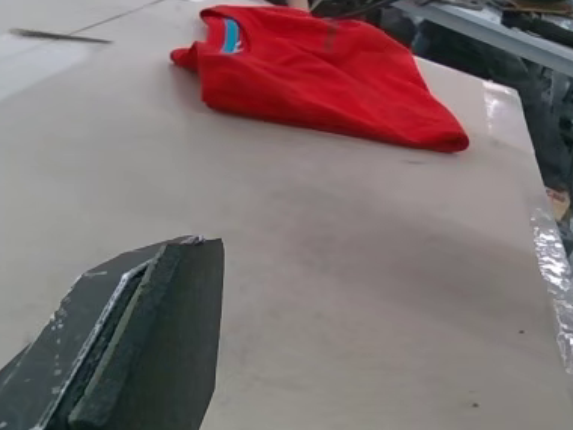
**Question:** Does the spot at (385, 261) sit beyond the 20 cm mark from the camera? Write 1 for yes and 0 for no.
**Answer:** 1

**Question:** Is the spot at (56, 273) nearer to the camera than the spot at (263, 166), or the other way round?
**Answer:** the spot at (56, 273)

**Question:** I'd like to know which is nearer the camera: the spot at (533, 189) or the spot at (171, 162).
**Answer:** the spot at (171, 162)

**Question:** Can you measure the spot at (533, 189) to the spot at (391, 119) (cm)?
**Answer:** 12.1 cm

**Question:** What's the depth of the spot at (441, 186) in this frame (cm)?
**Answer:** 40.5 cm

